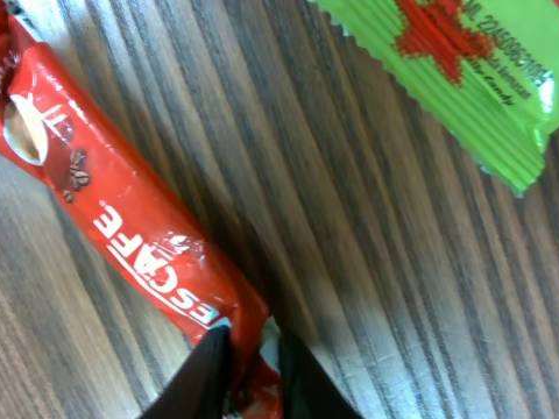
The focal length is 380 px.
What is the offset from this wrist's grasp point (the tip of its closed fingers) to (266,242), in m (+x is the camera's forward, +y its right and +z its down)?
(0.002, 0.003, -0.026)

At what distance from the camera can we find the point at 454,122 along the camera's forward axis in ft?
0.22

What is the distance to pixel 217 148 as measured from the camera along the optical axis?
0.309ft

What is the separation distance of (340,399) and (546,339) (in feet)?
0.21

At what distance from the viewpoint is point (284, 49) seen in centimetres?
8.9

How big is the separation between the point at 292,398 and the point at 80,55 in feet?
0.31

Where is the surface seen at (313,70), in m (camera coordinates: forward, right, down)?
(0.089, 0.008, -0.033)

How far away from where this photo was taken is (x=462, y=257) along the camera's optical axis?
0.09 m

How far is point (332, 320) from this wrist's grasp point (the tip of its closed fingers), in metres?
0.02

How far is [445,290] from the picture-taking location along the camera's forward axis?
95 millimetres

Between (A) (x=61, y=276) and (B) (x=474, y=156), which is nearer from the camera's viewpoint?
(B) (x=474, y=156)

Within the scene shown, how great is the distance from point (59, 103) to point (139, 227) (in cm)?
3.5

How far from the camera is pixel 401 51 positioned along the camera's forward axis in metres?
0.07

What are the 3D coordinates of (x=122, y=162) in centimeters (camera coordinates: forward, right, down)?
(8.5, -3.6, -1.1)

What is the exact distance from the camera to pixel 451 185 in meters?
0.09

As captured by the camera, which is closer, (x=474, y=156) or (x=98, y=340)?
(x=474, y=156)

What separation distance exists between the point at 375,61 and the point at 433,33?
2.2 cm

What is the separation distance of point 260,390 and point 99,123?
2.84 inches

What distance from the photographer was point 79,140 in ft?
0.28

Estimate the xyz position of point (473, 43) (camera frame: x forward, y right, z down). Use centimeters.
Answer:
(6.5, 3.2, -2.8)

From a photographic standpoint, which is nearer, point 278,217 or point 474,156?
point 474,156

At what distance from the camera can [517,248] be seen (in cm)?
9.2

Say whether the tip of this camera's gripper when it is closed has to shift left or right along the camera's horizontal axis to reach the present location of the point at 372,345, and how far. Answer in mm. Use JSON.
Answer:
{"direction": "right", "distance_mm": 31}

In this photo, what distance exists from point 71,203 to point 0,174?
3.2cm
